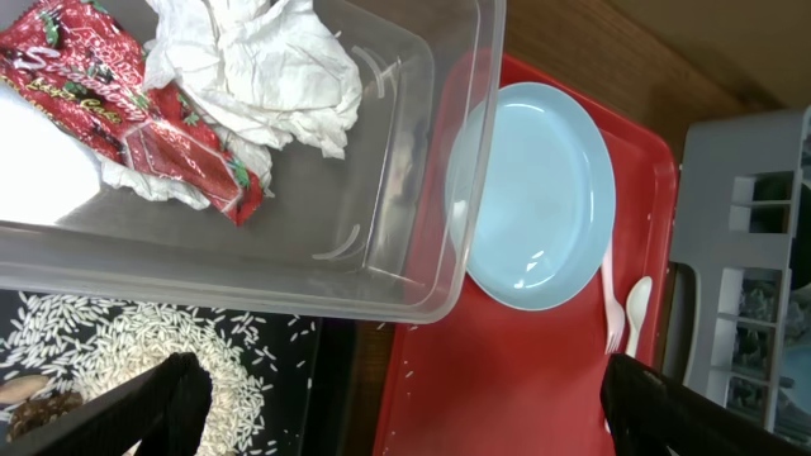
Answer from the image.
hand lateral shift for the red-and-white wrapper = left: 13.6 centimeters
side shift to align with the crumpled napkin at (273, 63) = left: 7.3 centimeters
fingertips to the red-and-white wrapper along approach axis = 13.3 centimeters
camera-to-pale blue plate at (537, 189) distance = 35.8 centimeters
